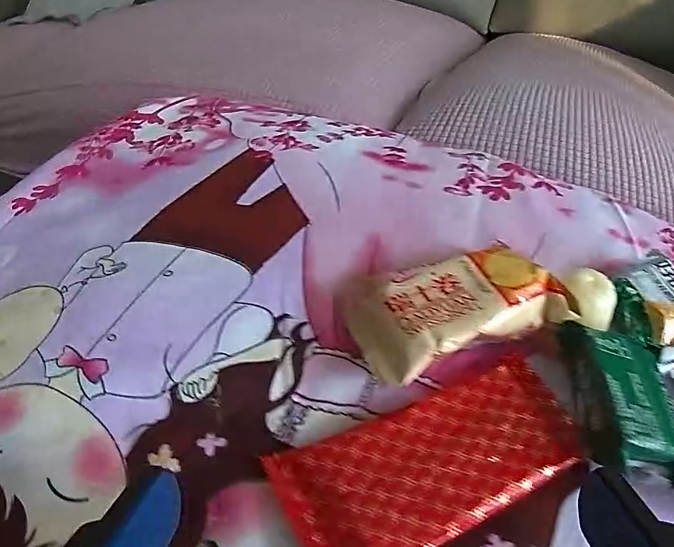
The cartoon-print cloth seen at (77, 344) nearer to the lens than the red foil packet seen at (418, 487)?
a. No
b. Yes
a

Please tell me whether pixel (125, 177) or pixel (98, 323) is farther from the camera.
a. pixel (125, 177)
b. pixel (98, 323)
a

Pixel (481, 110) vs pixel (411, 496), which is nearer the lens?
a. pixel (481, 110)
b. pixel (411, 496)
b

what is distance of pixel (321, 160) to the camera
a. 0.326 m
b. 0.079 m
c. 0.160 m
a

